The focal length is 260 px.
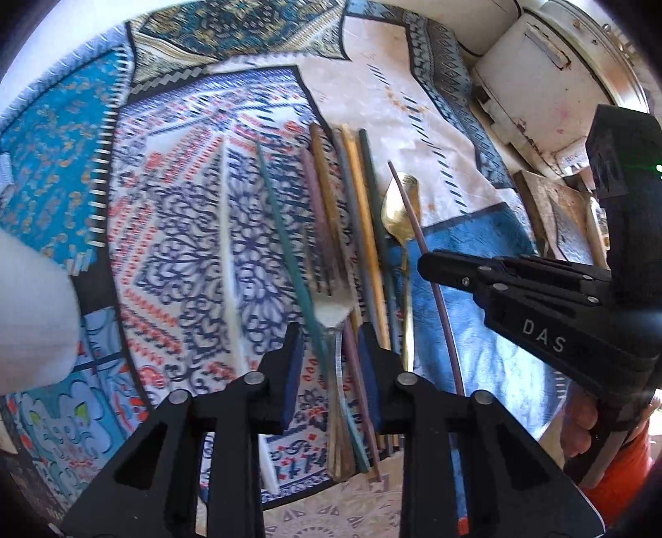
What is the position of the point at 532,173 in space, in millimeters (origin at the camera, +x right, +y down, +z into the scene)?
(283, -131, 257)

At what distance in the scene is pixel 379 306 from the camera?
150 millimetres

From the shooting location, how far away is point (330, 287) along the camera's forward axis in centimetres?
14.8

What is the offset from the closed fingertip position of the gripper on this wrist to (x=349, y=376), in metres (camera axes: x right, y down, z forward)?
(0.011, 0.029, 0.008)

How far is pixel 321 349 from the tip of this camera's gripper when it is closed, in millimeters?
15

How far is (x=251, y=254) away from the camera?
0.140 meters

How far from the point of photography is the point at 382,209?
169mm

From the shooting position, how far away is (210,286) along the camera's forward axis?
12.9 cm

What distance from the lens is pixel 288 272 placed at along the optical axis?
0.472ft

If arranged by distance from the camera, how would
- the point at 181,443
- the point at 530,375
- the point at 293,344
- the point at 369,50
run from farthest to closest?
the point at 369,50, the point at 530,375, the point at 293,344, the point at 181,443

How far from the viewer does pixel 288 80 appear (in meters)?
0.184

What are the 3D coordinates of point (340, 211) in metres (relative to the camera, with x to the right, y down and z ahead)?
(0.006, -0.036, 0.161)

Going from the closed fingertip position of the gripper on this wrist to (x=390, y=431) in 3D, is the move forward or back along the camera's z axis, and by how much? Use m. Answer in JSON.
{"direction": "back", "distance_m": 0.069}

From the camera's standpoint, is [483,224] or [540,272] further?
[483,224]

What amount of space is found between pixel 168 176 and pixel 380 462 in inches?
9.21

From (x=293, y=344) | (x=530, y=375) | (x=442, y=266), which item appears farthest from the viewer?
(x=530, y=375)

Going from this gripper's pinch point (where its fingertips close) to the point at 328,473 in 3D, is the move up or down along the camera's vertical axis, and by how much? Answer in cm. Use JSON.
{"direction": "down", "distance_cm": 9.3}

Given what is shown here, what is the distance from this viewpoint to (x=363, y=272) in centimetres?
15.3

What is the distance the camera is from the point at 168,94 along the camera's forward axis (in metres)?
0.146

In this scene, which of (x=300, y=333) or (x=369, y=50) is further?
(x=369, y=50)

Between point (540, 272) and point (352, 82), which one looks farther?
point (352, 82)

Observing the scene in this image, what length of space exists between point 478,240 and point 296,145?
173mm

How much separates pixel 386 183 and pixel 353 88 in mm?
115

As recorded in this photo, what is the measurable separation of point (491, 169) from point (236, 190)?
0.258 meters

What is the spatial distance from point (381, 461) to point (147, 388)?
151 mm

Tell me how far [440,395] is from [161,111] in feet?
0.813

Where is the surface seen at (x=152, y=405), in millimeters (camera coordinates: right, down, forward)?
(-101, 78, 100)
